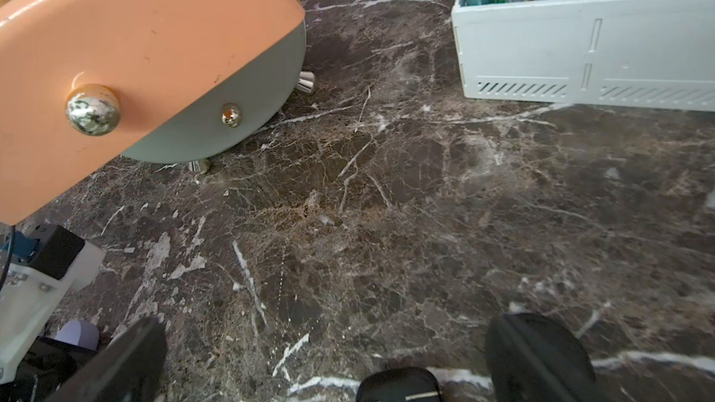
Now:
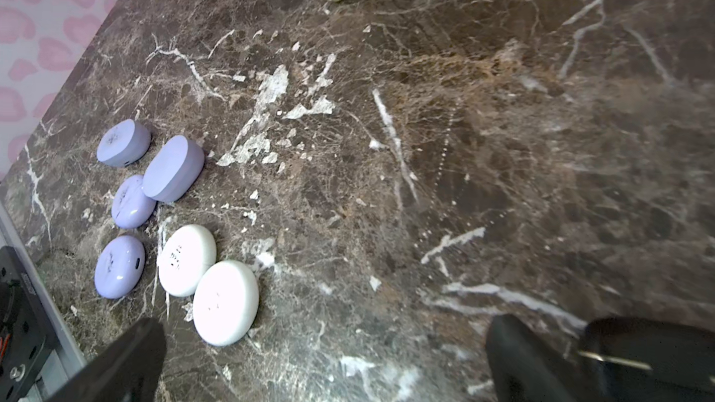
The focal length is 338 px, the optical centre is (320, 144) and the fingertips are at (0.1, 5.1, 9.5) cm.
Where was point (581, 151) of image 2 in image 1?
[354, 261]
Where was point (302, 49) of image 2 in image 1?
[180, 216]
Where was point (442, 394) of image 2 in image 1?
out of view
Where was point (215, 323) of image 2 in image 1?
out of view
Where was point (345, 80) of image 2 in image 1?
[213, 237]
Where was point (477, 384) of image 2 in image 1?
out of view
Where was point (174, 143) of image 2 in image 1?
[68, 328]
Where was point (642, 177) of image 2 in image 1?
[384, 272]
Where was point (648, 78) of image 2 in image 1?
[380, 206]
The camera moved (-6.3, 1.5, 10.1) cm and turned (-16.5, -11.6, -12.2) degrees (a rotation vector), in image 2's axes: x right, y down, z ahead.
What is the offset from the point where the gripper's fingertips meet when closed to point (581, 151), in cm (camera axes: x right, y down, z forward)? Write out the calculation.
Match in image 1: (354, 261)
Lens distortion: small
Corrected for the turn = (354, 261) rotated by (16.5, 11.6, 12.2) degrees = (406, 173)
Disparity in x = 406 - 581 = -175 px
Pixels from centre = 406 - 320 = 86 px
Depth = (focal length × move right - pixels from centre × move ahead) / disparity = (338 × (-6.3) - 86 × 10.1) / (-175) = (-2129.4 - 868.6) / (-175) = -2998 / (-175) = 17.1 cm
Right of the camera = (x - centre x) × depth / focal length = (581 - 320) × 17.1 / 338 = 13.2 cm
Down from the camera = (y - centre y) × depth / focal length = (151 - 144) × 17.1 / 338 = 0.4 cm
From the fingertips = (right, down, depth) - fingertips = (13.2, 0.4, 17.1) - (0.1, 5.1, 9.5) = (13.1, -4.7, 7.6) cm
Between the fingers? no
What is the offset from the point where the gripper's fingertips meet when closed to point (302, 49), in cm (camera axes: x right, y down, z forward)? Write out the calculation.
Match in image 1: (180, 216)
Lens distortion: small
Corrected for the turn = (180, 216) rotated by (16.5, 11.6, 12.2) degrees = (255, 95)
Disparity in x = 255 - 302 = -47 px
Pixels from centre = 255 - 320 = -65 px
Depth = (focal length × move right - pixels from centre × move ahead) / disparity = (338 × (-6.3) - (-65) × 10.1) / (-47) = (-2129.4 - (-656.5)) / (-47) = -1472.9 / (-47) = 31.3 cm
Right of the camera ≈ -1.6 cm
Down from the camera ≈ -8.2 cm
From the fingertips = (right, down, depth) - fingertips = (-1.6, -8.2, 31.3) - (0.1, 5.1, 9.5) = (-1.7, -13.3, 21.8) cm
Between the fingers? no
